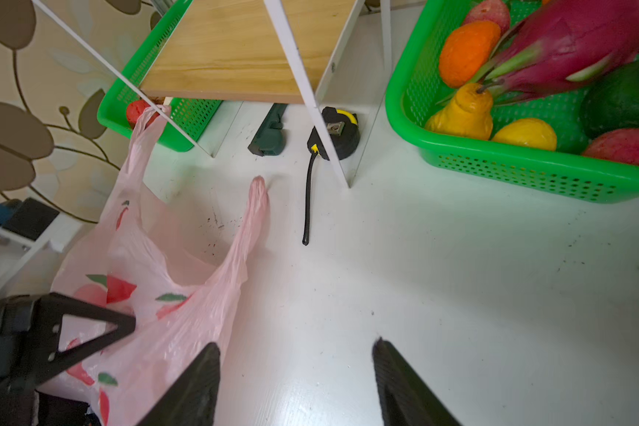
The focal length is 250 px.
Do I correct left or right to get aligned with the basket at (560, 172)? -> right
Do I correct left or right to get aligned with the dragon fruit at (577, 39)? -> right
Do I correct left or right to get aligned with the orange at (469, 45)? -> right
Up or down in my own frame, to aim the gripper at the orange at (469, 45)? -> up
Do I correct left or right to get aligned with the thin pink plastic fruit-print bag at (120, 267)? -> left
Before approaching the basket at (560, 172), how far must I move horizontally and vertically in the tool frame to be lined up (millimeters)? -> right by 198; up by 31
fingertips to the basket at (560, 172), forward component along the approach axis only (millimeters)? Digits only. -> 115
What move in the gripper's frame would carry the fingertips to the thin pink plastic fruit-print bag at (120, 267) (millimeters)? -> left by 192; down by 83; forward by 158
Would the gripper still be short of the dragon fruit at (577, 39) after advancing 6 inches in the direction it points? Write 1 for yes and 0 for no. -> 1
